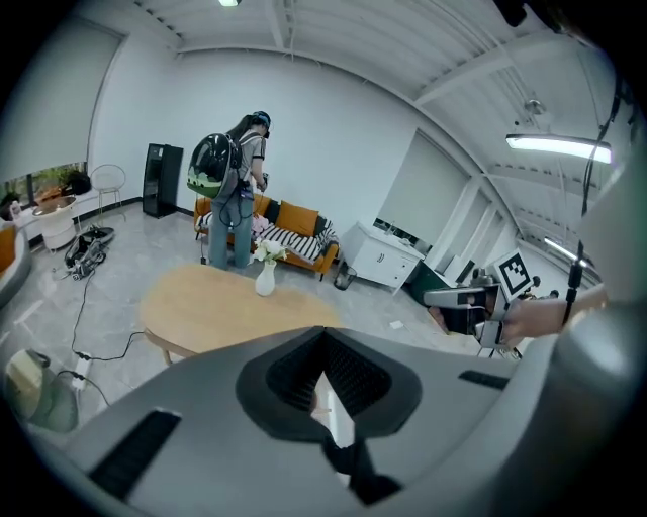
how far is it the surface at <423, 287> to the table at <201, 309>
a. 3.0 meters
b. 6.1 meters
c. 12.6 meters
Answer: a.
Where along the depth axis is the table at <201, 309>, counting from the camera?
a. 0.5 meters
b. 0.3 meters
Answer: a.
Please estimate how far the surface at <393, 311> lies from the surface at <316, 164>.
a. 0.4 meters
b. 0.7 meters
c. 2.3 meters
d. 1.2 meters
Answer: c.
Checking: how far is the surface at <423, 287> from my camera right now?
a. 5.0 meters
b. 2.4 meters
Answer: b.
Between the surface at <385, 150> and the surface at <213, 249>, what's closest to the camera?
a. the surface at <213, 249>
b. the surface at <385, 150>
Answer: a.
depth of the surface at <364, 263>
a. 2.0 meters
b. 1.3 meters
Answer: a.
What depth would a depth sensor at the camera report for the surface at <393, 311>?
a. 1.4 meters
b. 2.0 meters
c. 1.0 meters
d. 2.8 meters
Answer: b.
